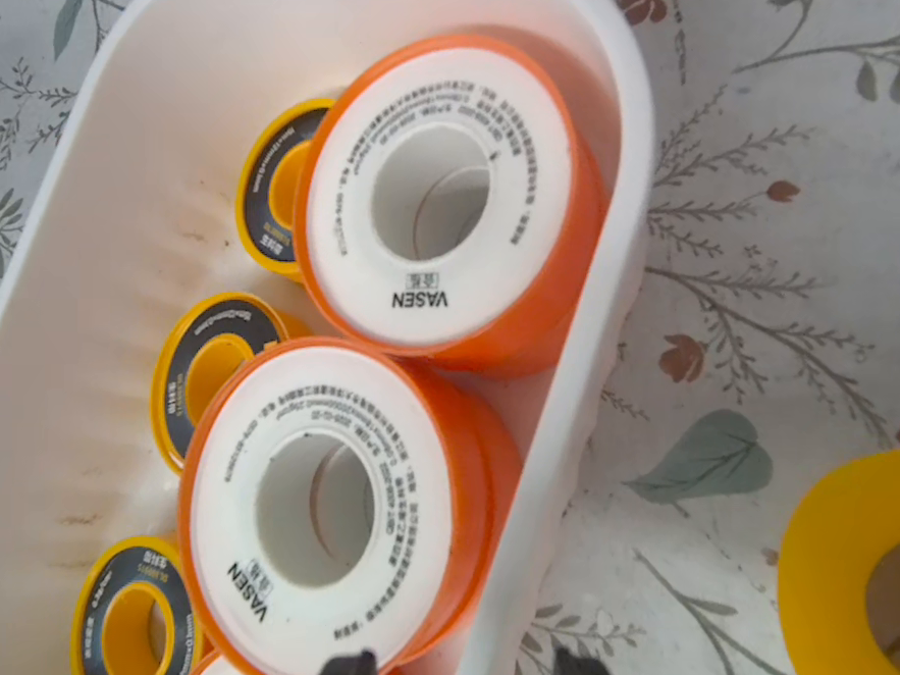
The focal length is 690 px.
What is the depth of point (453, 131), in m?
0.16
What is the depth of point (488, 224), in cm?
15.0
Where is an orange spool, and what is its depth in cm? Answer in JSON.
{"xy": [452, 151], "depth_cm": 16.5}
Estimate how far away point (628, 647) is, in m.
0.17
